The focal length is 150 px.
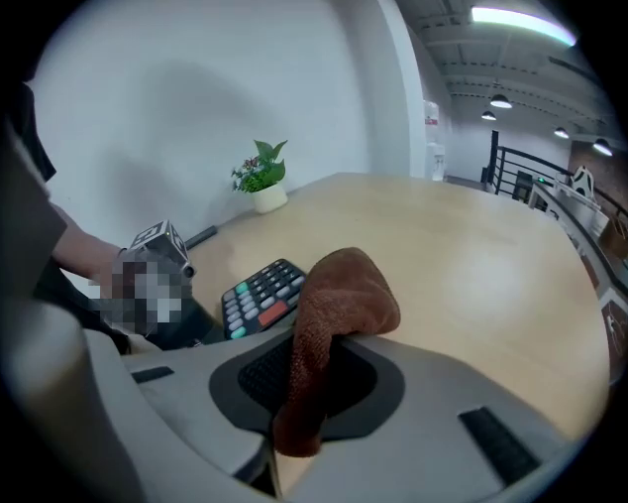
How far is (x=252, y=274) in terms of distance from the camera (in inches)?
9.89

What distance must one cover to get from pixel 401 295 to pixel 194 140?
681 millimetres

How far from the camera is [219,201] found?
1.572 ft

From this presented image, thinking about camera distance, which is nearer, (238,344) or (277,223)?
(238,344)

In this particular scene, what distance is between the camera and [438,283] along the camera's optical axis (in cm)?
15.9

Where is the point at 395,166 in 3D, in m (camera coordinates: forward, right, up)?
(0.928, 0.603, 0.628)

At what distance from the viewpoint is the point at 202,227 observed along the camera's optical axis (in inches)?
18.49

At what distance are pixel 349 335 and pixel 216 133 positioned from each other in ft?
2.145

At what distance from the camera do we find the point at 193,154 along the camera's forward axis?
361 mm

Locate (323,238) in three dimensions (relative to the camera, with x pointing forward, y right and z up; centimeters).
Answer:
(29.0, 1.8, 2.5)

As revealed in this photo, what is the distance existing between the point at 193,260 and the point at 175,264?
0.232 m

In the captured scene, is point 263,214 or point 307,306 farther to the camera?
point 263,214

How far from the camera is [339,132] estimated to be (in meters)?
0.697

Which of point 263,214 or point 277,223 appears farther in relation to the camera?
point 263,214

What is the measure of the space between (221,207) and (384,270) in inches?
22.27

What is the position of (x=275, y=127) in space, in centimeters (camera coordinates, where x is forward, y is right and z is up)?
(49.6, -15.6, 51.0)

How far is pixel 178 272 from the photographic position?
0.163 m

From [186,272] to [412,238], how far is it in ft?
1.207

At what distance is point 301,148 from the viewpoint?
0.606 m

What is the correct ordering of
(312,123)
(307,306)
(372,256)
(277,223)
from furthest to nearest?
(312,123), (277,223), (372,256), (307,306)

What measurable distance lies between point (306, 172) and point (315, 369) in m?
0.747

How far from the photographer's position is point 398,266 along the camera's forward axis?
0.197 metres

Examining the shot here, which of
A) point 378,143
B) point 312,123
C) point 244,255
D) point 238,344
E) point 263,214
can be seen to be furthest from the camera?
point 378,143
